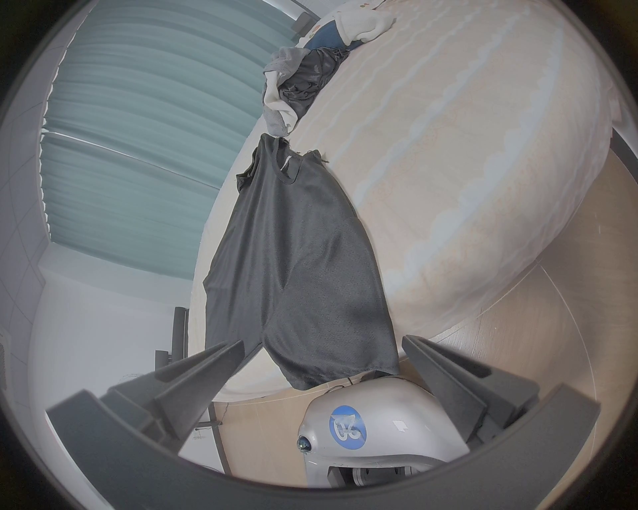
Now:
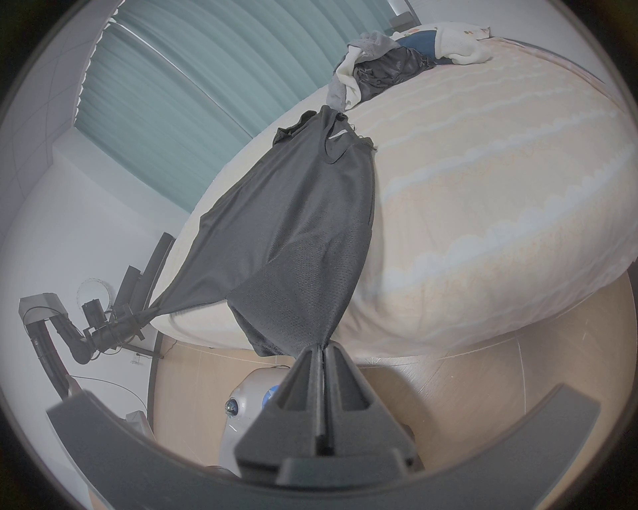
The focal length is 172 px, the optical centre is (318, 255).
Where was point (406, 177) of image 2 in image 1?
[366, 180]
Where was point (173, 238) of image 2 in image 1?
[186, 309]
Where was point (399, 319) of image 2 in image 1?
[413, 313]
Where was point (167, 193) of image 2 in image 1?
[163, 270]
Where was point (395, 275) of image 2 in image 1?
[392, 277]
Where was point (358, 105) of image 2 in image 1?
[297, 124]
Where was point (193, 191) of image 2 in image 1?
[187, 259]
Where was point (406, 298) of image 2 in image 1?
[410, 293]
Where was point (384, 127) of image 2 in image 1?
[328, 136]
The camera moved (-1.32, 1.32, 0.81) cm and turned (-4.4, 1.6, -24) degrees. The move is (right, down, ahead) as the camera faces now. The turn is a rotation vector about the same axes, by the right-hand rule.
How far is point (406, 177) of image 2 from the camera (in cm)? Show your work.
Same point in image 1: (366, 180)
Lens distortion: too large to triangulate
Estimated depth: about 13.9 cm
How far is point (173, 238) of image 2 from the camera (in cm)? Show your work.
Same point in image 1: (186, 309)
Lens distortion: too large to triangulate
Estimated depth: about 199.7 cm
